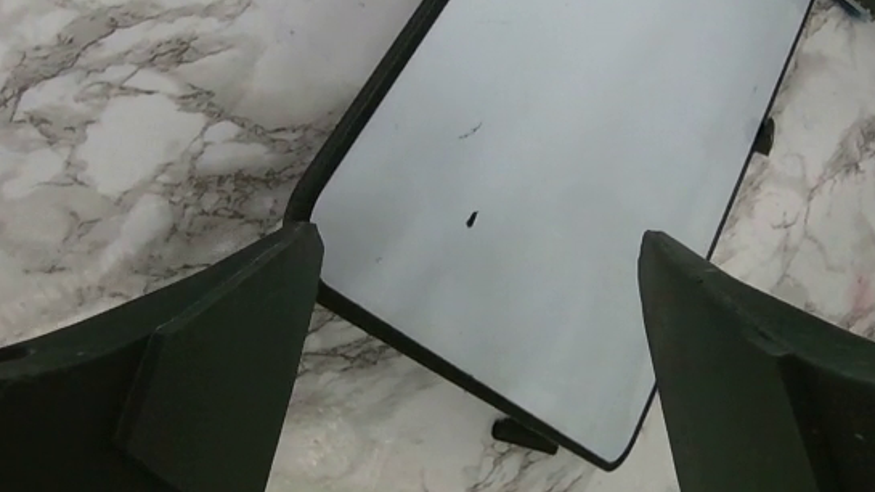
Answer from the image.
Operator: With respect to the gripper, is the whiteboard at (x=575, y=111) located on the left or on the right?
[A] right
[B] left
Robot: A
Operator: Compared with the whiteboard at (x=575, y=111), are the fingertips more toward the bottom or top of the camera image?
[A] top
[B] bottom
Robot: B
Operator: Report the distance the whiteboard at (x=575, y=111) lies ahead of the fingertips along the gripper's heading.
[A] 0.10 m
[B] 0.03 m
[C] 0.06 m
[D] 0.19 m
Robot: A
